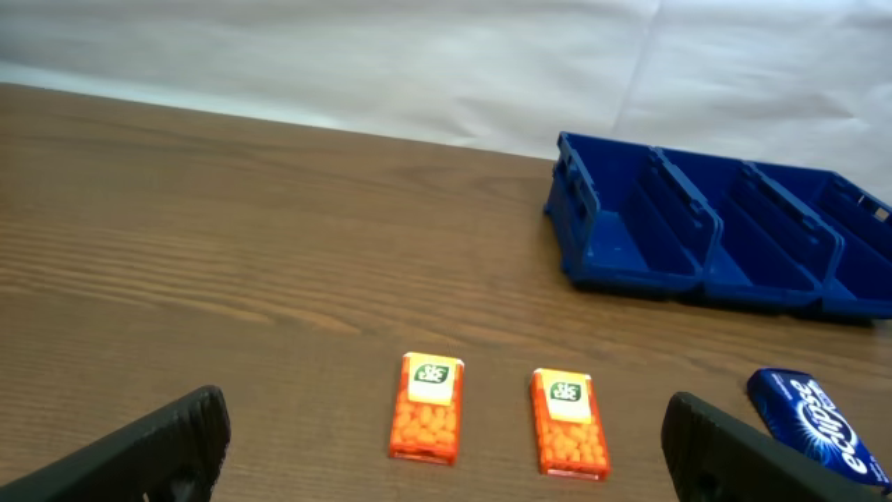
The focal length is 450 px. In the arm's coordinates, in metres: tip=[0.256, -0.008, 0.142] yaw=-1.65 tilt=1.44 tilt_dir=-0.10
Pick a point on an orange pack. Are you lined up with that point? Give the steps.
Orange pack: at (428, 396)
Going straight down, the gripper lands: below the picture
Error right in the picture: about 0.008 m
Error up in the picture: about 0.110 m
Picture right, in the arm's axes = (cos(yaw), sin(yaw)) = (cos(-1.65), sin(-1.65)) = (-0.079, -0.997)
Picture up, in the arm's axes = (-sin(yaw), cos(yaw)) = (0.997, -0.079)
Move = error right * picture right + error up * picture up = 0.008 * (-0.079, -0.997) + 0.110 * (0.997, -0.079) = (0.109, -0.017) m
New position = tip + move = (0.256, -0.008) + (0.109, -0.017) = (0.365, -0.025) m
Length of the move = sqrt(0.109^2 + (-0.017)^2) = 0.110 m
Lined up (within 0.02 m)? 0.110 >= 0.02, so no
